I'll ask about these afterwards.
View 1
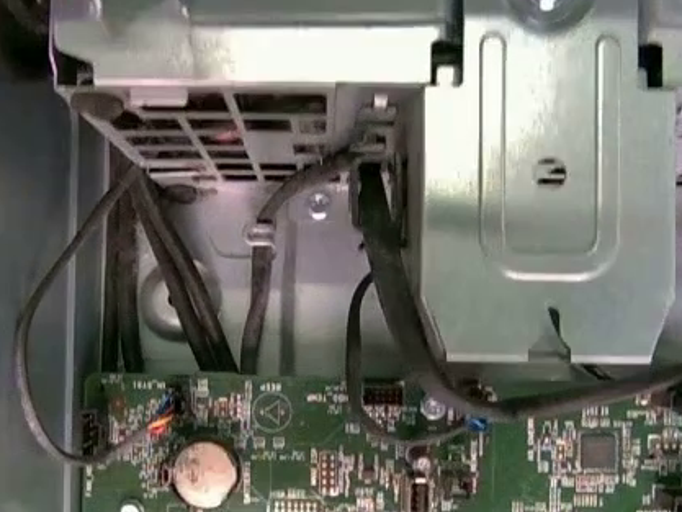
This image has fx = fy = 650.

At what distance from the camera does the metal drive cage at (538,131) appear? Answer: Approximately 5 inches.
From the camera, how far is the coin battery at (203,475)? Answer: Approximately 8 inches.
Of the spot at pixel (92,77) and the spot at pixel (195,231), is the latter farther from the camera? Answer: Yes.
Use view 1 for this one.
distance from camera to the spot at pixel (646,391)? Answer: Approximately 8 inches.
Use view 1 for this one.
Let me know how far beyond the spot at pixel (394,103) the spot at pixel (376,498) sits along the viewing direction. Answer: Approximately 2 inches.
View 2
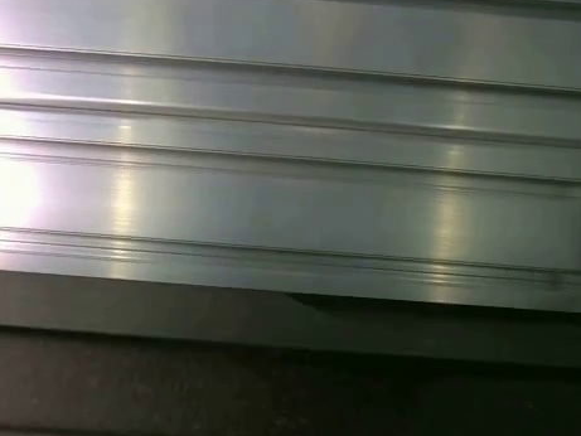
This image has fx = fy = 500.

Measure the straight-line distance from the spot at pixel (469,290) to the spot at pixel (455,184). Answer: Approximately 2 inches.
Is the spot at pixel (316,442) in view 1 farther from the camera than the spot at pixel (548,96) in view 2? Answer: No.
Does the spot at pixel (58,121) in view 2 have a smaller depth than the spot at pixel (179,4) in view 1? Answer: No.
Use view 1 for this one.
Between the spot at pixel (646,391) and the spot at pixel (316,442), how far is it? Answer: Approximately 4 inches.
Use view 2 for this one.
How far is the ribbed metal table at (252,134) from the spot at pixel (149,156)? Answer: Approximately 2 inches.
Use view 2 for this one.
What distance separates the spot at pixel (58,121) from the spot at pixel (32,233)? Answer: Approximately 2 inches.
